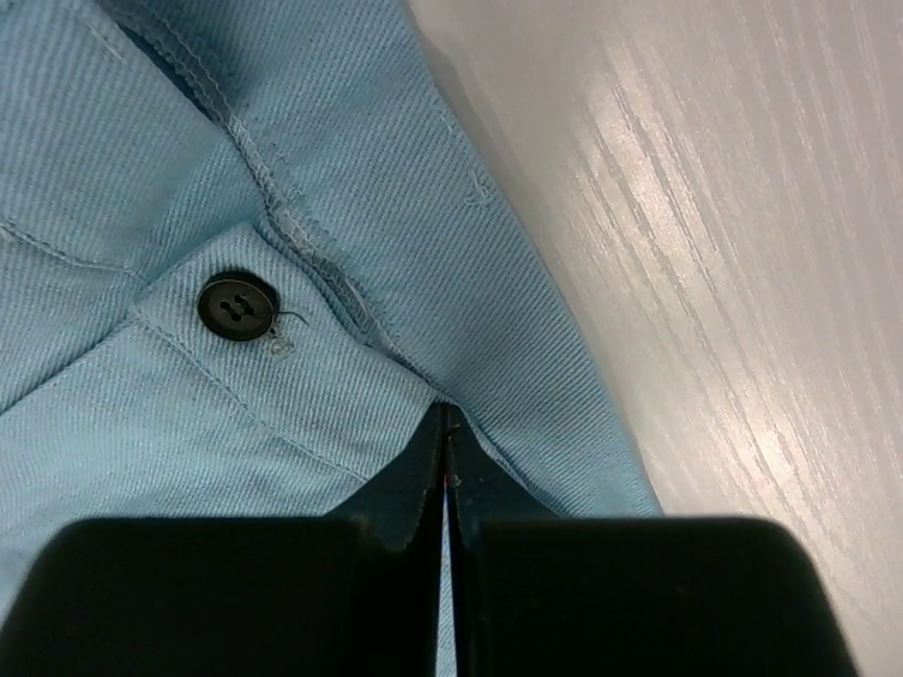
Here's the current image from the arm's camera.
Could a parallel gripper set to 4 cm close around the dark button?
yes
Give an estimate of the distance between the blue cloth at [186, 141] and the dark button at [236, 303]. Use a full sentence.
The distance from the blue cloth at [186, 141] to the dark button at [236, 303] is 3.7 cm.
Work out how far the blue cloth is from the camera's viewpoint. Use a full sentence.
The distance from the camera to the blue cloth is 11.3 cm.
